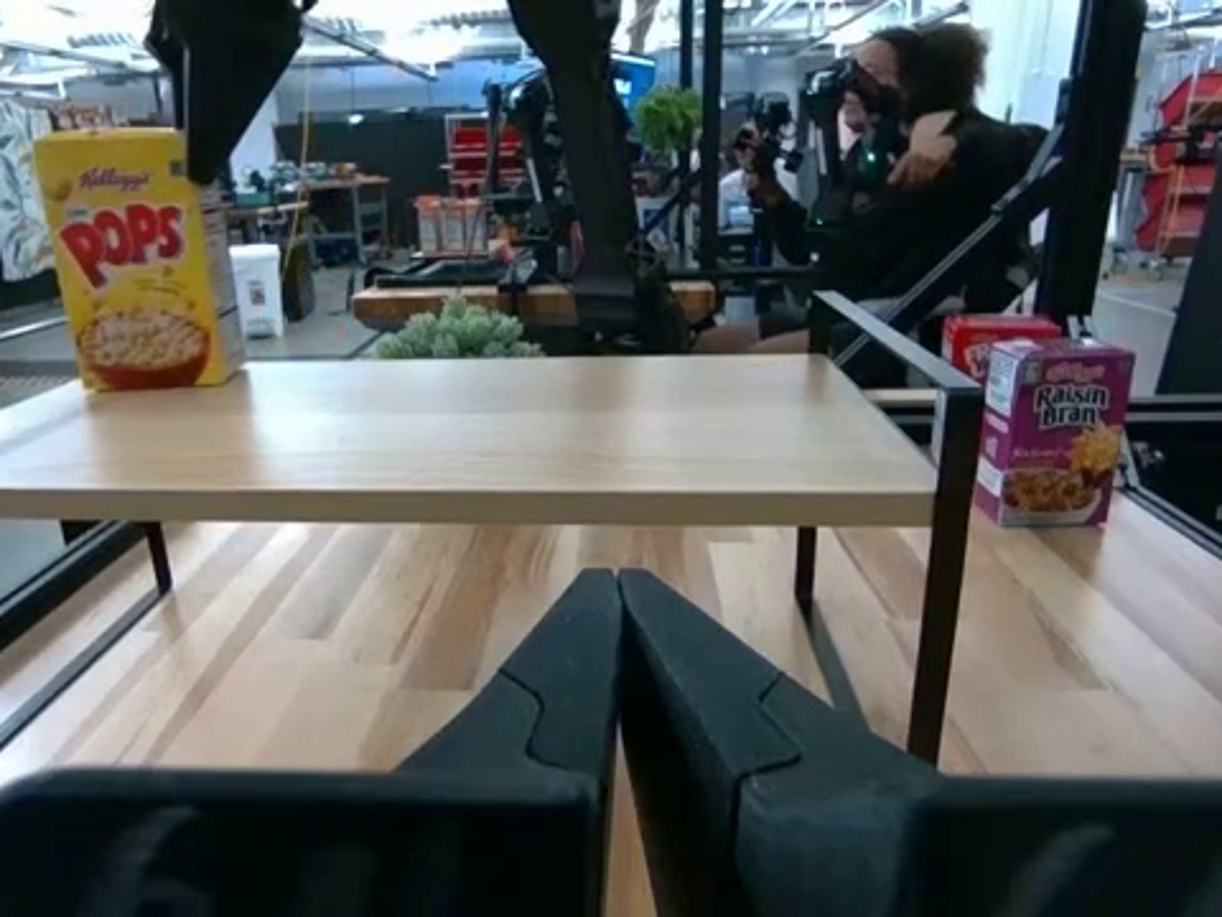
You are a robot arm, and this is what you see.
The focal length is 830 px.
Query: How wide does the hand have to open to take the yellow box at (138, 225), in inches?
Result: 3
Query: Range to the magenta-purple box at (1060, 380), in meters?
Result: 0.54
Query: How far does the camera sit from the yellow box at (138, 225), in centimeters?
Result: 36
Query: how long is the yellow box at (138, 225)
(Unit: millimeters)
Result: 120
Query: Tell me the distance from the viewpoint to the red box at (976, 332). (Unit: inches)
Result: 25
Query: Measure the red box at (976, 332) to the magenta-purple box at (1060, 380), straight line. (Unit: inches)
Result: 4
